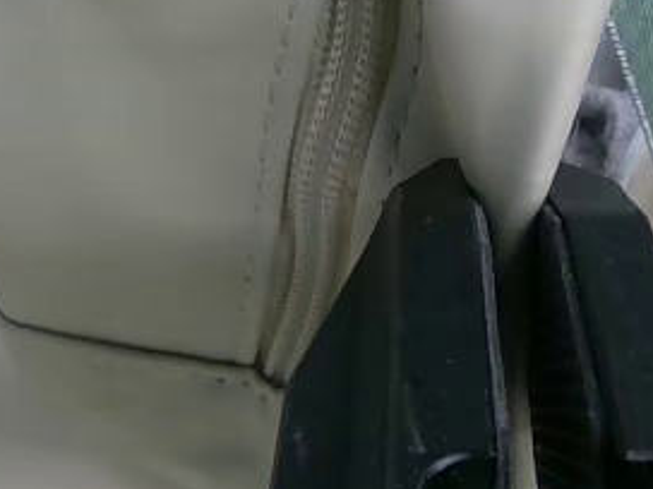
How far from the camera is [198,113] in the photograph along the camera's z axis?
0.11 meters

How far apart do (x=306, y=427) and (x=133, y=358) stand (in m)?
0.07

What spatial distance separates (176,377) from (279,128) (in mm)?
43

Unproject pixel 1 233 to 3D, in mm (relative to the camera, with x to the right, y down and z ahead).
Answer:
(-40, -2, 121)

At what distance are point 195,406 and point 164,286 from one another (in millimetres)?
23

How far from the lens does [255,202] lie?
0.358 ft

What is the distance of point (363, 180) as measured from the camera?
0.340 feet

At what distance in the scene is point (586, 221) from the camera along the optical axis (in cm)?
7.6

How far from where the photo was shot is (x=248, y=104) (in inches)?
4.07

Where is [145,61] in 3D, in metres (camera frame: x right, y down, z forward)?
(-0.020, -0.020, 0.104)

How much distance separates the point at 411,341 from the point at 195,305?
0.06 m

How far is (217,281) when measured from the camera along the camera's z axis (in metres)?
0.12

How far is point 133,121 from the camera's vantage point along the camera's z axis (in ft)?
0.35

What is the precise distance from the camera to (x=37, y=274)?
0.12 m

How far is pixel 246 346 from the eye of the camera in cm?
12.3

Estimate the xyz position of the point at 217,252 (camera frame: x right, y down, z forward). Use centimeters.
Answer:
(-1.3, 0.1, 11.4)

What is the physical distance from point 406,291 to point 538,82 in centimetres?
2.5
